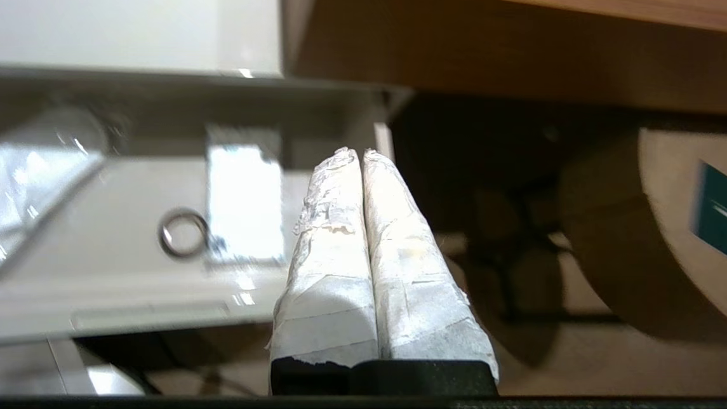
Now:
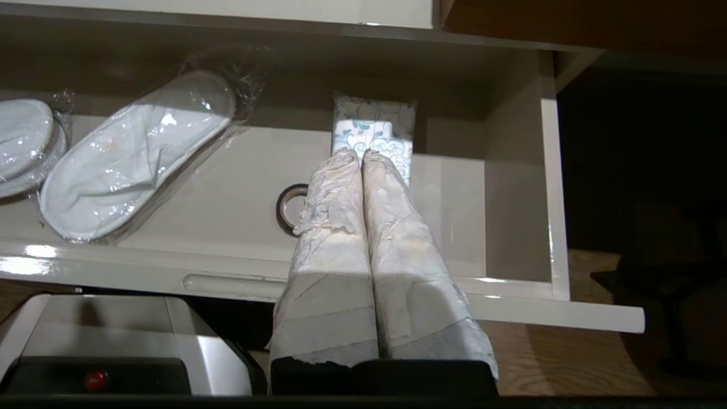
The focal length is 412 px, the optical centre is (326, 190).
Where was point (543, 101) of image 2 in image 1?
[376, 125]
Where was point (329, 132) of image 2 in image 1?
[203, 159]
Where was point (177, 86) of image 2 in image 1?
[40, 125]
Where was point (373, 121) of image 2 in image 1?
[242, 146]
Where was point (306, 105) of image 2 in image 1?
[180, 135]
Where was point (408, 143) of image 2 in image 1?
[275, 163]
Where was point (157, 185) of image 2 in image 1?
[28, 227]
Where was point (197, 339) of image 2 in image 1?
[89, 377]
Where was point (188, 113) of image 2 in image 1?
[56, 151]
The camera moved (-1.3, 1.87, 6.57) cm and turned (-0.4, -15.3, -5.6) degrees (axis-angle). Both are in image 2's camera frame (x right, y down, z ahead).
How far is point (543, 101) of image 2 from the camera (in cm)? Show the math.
Same point in image 1: (376, 125)
Lens distortion: small
Without the rotation = (376, 125) rotated by (0.4, 15.3, 5.6) degrees = (501, 128)
Disparity in x = 501 - 543 = -42 px
Pixels from centre = 501 - 326 = 175 px
Depth = (focal length × move right - pixels from centre × move ahead) / disparity = (412 × (-1.3) - 175 × 6.57) / (-42) = (-535.6 - 1149.75) / (-42) = -1685.35 / (-42) = 40.1 cm
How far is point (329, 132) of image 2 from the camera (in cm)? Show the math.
Same point in image 1: (203, 159)
Lens distortion: small
Without the rotation = (203, 159) rotated by (0.4, 15.3, 5.6) degrees = (320, 151)
Disparity in y = 151 - 132 = 19 px
Pixels from centre = 151 - 190 = -39 px
Depth = (focal length × move down - pixels from centre × move ahead) / disparity = (412 × 1.87 - (-39) × 6.57) / 19 = (770.44 - (-256.23)) / 19 = 1026.67 / 19 = 54.0 cm
